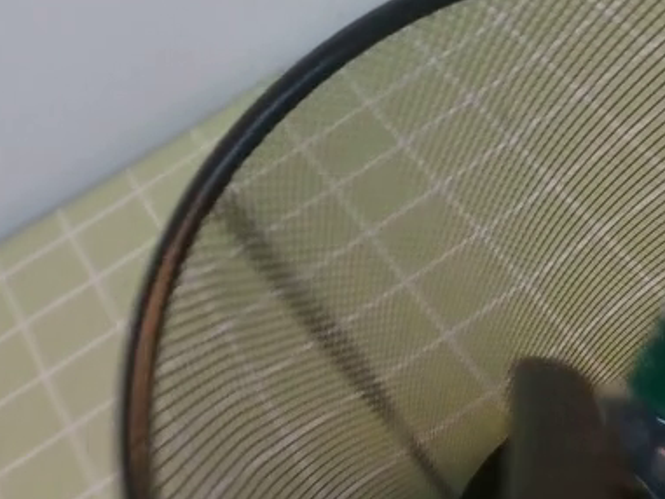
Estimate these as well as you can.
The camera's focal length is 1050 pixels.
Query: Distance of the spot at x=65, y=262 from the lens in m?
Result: Roughly 0.655 metres from the viewpoint.
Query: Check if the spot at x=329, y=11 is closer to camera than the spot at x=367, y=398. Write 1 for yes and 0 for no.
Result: 0
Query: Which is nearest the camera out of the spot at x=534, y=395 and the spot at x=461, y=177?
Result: the spot at x=534, y=395
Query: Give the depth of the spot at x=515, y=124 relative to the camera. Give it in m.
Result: Maybe 0.605 metres.
